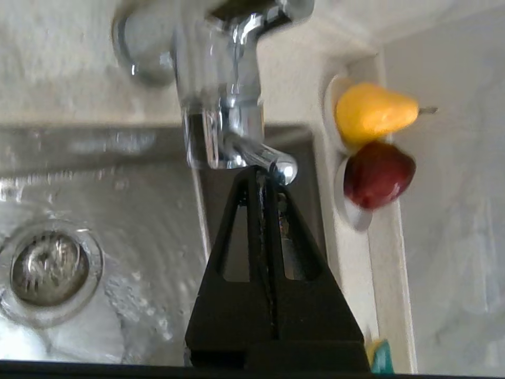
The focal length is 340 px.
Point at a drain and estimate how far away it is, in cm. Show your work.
Pixel: (47, 271)
Endpoints: (27, 324), (66, 221)
Size in pixels = √((66 - 27)² + (324 - 221)²) = 110 px
True size ≈ 12.0 cm
Distance from the camera = focal length × true size / size in pixels = 340 × 12.0 / 110 = 37.1 cm
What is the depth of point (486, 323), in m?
0.456
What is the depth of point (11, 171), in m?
0.335
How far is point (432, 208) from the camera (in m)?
0.483
